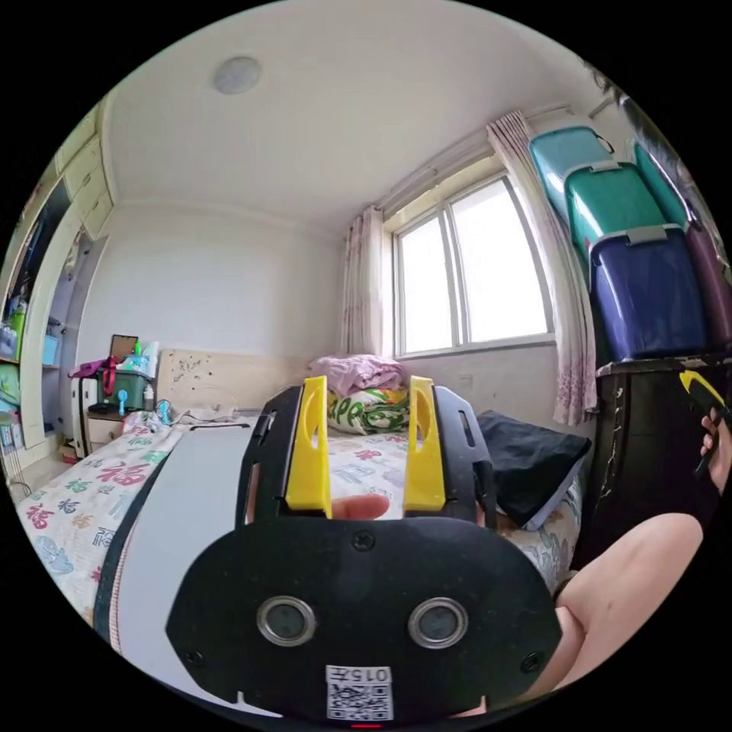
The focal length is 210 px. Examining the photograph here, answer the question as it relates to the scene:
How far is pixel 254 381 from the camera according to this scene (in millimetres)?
2099

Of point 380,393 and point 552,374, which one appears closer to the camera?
point 552,374

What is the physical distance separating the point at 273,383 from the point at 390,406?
138.9 cm

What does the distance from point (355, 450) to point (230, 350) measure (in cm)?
179.7

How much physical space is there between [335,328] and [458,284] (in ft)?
5.306

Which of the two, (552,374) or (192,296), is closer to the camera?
(552,374)

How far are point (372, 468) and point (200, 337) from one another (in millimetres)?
2153

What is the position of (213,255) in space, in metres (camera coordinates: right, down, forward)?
(-1.802, -1.353, 1.844)

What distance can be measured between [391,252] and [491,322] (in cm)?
151.0

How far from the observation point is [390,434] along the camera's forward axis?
1478mm

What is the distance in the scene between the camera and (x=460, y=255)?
66.38 inches

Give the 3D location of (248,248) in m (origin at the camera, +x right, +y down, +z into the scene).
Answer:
(-1.474, -1.509, 2.089)

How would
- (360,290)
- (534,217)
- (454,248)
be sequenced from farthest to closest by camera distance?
(360,290)
(454,248)
(534,217)

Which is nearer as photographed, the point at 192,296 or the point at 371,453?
the point at 371,453

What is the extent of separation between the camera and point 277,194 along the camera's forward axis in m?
1.842

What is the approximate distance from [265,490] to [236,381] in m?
2.355

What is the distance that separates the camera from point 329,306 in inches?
106.69

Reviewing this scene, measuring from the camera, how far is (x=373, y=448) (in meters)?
1.085

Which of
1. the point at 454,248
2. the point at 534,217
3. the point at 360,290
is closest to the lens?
the point at 534,217

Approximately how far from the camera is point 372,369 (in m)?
1.603

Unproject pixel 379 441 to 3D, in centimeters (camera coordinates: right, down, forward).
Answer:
(5.2, 41.6, 125.3)

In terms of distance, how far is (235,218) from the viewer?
1953 mm

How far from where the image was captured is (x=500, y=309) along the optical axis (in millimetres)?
1441
